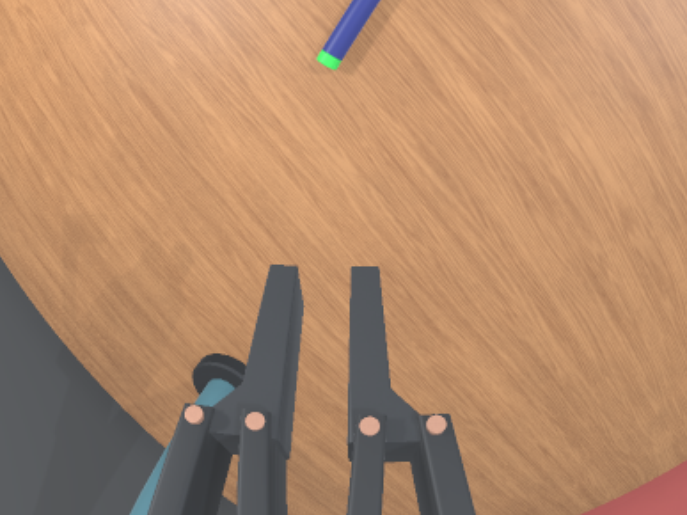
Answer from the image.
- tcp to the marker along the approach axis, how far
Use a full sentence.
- Along the tool axis, the marker sits beyond the tool tip by 0.245 meters.
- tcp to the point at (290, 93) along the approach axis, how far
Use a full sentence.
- Along the tool axis, the point at (290, 93) sits beyond the tool tip by 0.247 meters.
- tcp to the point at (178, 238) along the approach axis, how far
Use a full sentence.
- Along the tool axis, the point at (178, 238) sits beyond the tool tip by 0.207 meters.
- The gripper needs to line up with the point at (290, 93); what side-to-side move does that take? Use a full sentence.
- Compared with the fingertips, the point at (290, 93) sits off to the side by 0.052 meters to the left.
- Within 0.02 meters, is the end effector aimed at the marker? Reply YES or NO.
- YES
